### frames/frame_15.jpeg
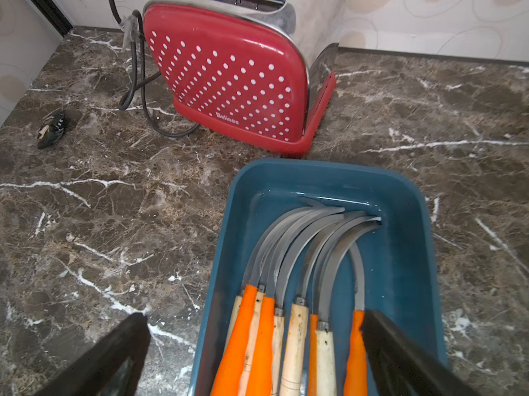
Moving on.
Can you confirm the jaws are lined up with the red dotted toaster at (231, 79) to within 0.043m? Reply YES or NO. NO.
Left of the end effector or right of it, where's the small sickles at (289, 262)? I'm going with right.
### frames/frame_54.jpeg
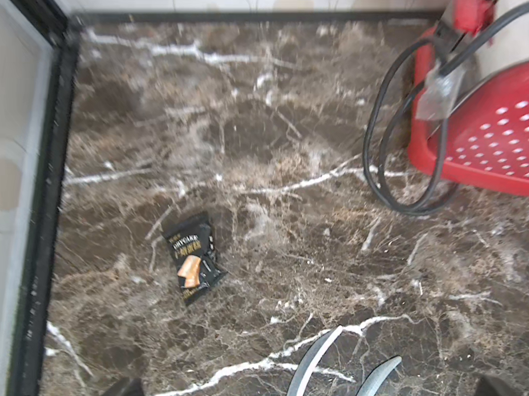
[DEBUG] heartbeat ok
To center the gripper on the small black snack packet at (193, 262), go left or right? Confirmed: left.
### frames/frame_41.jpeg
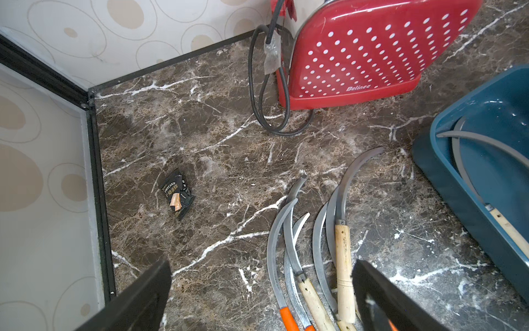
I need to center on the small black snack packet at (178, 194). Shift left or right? Confirmed: left.
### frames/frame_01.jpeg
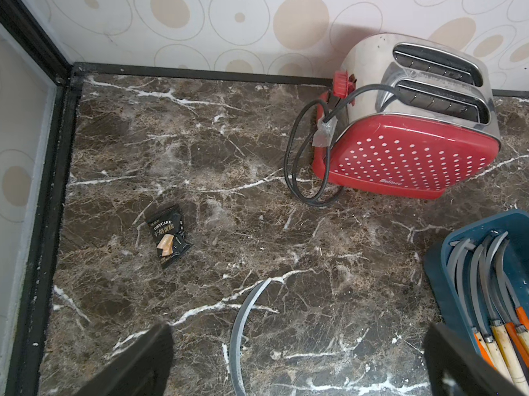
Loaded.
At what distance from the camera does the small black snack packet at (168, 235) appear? 0.388m or so.
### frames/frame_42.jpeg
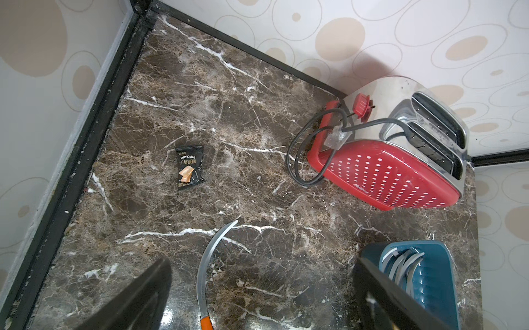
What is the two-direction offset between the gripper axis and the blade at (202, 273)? Correction is 0.112m left and 0.236m down.
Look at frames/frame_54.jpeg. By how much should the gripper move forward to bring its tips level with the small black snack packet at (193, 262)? The small black snack packet at (193, 262) is 0.225m ahead.
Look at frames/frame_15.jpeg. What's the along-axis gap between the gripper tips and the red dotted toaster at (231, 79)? 0.263m in the pointing direction.
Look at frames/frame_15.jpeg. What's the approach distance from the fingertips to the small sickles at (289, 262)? I'd say 0.183m.
